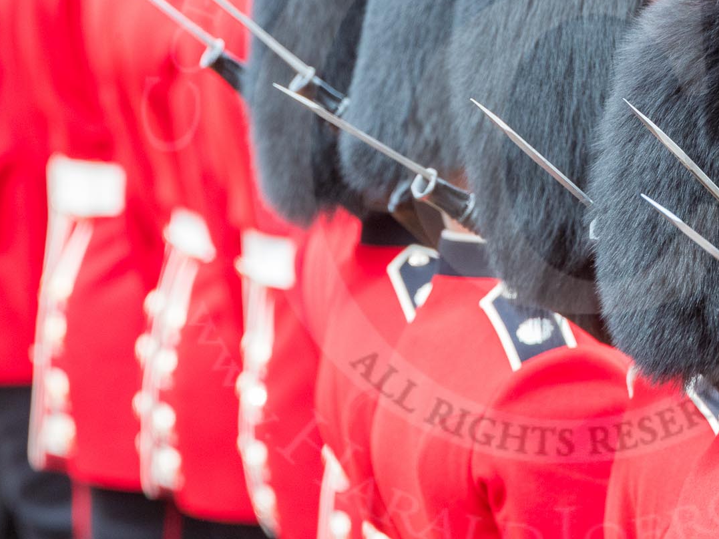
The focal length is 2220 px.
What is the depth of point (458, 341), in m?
2.20
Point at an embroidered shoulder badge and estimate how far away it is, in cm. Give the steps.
Location: (525, 326)
Opposite edges: (481, 302), (573, 346)
Apparent span = sqrt((573 - 481)^2 + (346 - 302)^2) = 102 px
Real span ≈ 9.8 cm
Depth = focal length * real span / apparent span = 2220 * 9.8 / 102 = 213.3 cm
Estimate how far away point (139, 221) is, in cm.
319.6
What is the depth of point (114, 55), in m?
2.89
